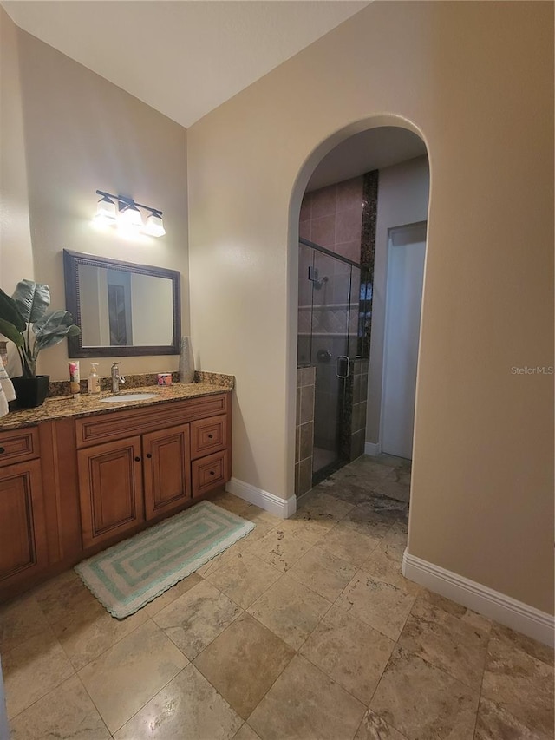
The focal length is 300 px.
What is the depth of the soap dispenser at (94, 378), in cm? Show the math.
Edges: (92, 363), (94, 394)
Actual span ≈ 20.6 cm
Span in the image = sqrt((94 - 92)^2 + (394 - 363)^2) = 31 px
Distance = focal length * actual span / span in the image = 300 * 20.6 / 31 = 199.4 cm
